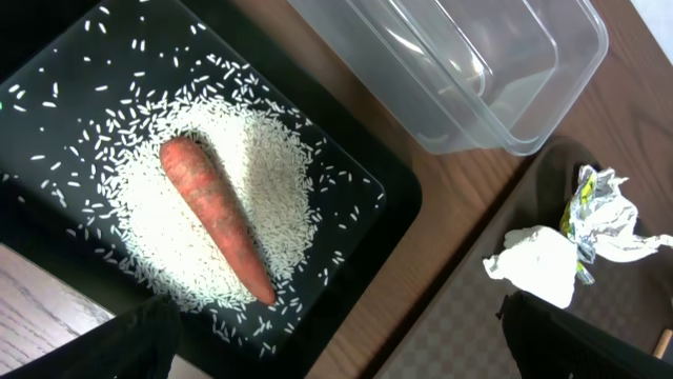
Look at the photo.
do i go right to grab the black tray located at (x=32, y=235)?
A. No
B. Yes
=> A
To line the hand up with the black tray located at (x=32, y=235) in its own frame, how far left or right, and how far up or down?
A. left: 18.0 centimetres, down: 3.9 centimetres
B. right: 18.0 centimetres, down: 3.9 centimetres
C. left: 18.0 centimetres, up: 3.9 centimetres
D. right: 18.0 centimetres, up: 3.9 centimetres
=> A
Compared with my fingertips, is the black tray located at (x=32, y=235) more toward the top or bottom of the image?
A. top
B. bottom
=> A
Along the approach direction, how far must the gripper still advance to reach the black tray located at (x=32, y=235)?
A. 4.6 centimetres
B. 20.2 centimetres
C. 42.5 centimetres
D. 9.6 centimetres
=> D
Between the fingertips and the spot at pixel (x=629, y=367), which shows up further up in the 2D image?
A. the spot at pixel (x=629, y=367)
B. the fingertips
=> B
